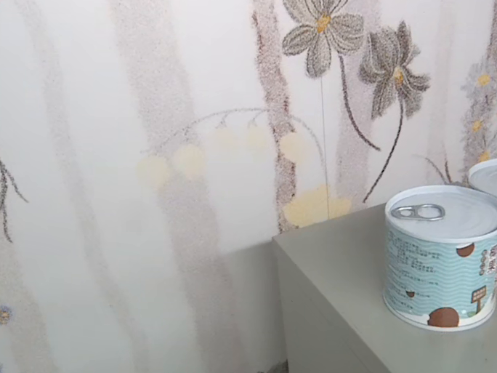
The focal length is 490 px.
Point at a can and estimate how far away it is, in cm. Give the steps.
Position in the image: (448, 223)
Opposite edges: (445, 329), (447, 186)
Size in pixels = sqrt((447 - 445)^2 + (329 - 186)^2) = 143 px
Physical size ≈ 9.2 cm
Distance from the camera = focal length * physical size / size in pixels = 490 * 9.2 / 143 = 31.5 cm
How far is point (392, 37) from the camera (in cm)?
53.5
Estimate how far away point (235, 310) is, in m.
0.59
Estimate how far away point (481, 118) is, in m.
0.62
